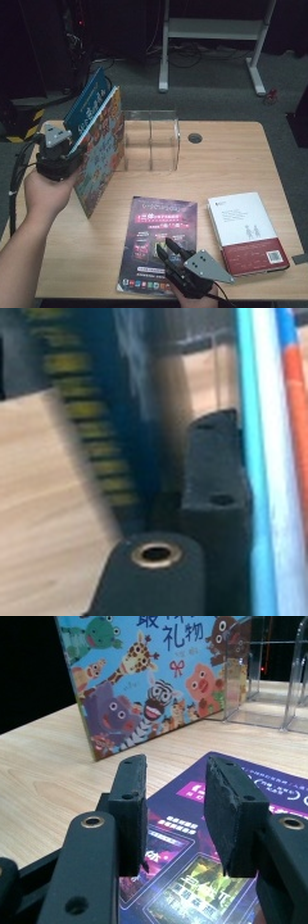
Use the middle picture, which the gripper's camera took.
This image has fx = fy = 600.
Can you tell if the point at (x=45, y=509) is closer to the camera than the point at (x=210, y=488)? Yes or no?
No

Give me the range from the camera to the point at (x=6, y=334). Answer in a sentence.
The camera is 1659 mm from the point at (x=6, y=334).

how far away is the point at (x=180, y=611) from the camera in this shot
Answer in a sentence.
I'd say 63 mm.

